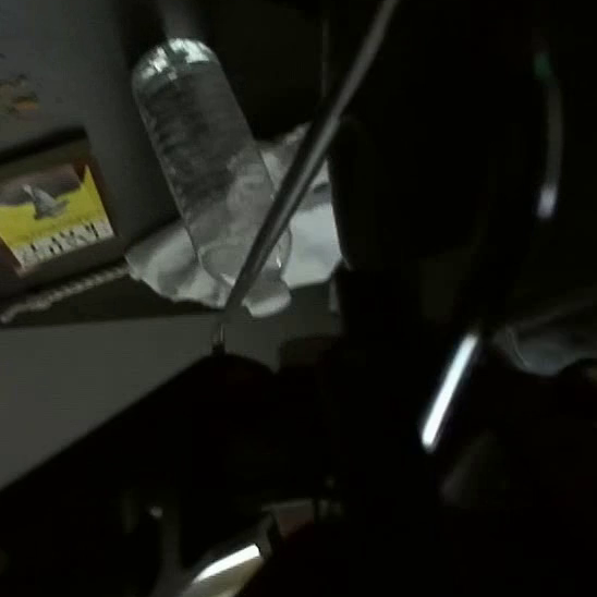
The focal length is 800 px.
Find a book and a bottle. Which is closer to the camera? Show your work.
Book: at (32, 200), depth ≈ 62.1 cm
Bottle: at (192, 117), depth ≈ 51.1 cm
Depths: 51.1 < 62.1
Closer: bottle
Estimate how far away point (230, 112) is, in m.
0.52
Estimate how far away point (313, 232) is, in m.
0.75
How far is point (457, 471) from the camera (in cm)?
11.2
